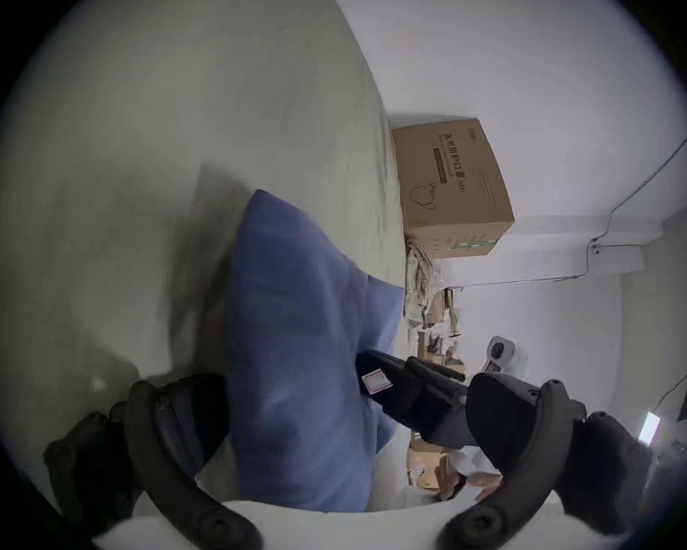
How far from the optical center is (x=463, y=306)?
2739 millimetres

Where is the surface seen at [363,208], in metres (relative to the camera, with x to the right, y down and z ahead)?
(0.029, -0.094, 0.295)

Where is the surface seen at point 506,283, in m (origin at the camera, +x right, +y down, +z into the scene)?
(2.372, 0.117, 2.553)

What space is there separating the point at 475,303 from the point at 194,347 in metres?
3.282

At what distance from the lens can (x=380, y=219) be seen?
388 millimetres

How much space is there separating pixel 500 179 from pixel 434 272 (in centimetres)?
53.2

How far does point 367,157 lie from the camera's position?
350 millimetres

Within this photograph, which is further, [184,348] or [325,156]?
[325,156]

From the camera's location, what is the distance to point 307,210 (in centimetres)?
15.3

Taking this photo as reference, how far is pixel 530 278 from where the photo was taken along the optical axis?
231.2 centimetres

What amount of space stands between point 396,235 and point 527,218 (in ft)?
6.783

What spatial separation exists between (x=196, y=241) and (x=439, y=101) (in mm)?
1169

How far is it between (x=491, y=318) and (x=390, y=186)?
293.6 centimetres

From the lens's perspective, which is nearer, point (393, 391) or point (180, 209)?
point (180, 209)

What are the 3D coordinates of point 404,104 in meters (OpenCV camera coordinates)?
(0.286, -0.817, 0.795)

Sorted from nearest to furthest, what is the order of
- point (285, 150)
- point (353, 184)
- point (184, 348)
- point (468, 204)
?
point (184, 348)
point (285, 150)
point (353, 184)
point (468, 204)

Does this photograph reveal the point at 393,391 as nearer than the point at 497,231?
Yes

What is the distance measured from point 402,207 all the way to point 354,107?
2.026ft

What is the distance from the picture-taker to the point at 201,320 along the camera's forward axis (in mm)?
72

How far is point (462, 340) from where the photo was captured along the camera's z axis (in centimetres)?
266.5

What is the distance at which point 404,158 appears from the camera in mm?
914

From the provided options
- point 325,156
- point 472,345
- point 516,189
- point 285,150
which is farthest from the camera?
point 472,345

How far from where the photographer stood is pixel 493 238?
2.842ft
